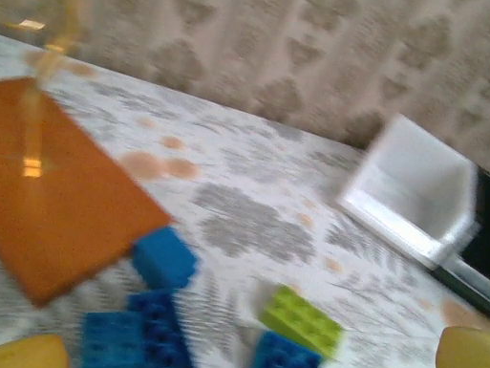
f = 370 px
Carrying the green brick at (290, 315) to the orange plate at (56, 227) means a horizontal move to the left in the frame.
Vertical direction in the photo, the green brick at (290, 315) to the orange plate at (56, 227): up.
